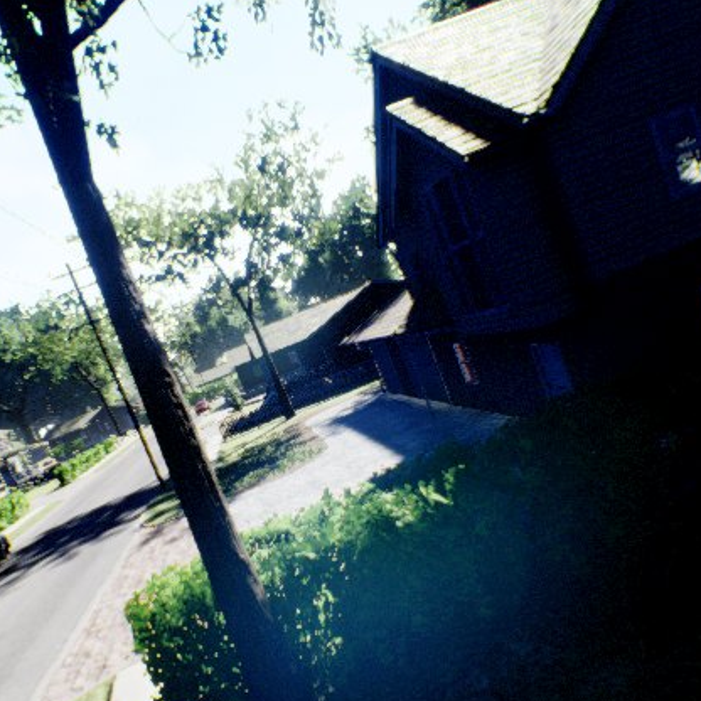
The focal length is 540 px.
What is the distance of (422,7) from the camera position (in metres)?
43.8

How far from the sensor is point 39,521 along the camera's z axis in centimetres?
3094

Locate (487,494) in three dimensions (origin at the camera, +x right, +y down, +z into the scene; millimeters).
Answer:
(1812, 1969, 7363)

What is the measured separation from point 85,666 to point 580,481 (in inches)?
394

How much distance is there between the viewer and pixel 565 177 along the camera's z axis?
11.5 meters

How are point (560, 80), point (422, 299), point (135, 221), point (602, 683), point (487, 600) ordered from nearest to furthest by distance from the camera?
point (602, 683) → point (487, 600) → point (560, 80) → point (422, 299) → point (135, 221)

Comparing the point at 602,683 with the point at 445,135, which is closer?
the point at 602,683

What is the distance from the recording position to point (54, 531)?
26.2m

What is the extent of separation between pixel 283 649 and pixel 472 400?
47.0 feet

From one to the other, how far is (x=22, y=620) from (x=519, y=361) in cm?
1608

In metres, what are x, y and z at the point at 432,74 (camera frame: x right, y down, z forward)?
(1.82, -6.42, 13.69)

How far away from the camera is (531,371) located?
15209 mm

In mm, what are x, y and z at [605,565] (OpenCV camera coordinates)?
(3592, 3096, 7886)

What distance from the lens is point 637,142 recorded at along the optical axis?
468 inches

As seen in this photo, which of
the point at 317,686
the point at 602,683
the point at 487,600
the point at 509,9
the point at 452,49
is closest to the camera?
the point at 602,683

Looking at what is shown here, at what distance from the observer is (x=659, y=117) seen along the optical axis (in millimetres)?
11981

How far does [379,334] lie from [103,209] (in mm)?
17384

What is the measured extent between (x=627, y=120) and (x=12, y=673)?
17.6 m

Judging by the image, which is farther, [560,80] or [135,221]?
[135,221]

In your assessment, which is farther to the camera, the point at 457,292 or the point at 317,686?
the point at 457,292

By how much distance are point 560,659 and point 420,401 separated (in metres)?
18.4

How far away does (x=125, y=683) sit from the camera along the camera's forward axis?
8.73 m

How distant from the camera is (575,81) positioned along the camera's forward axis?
458 inches
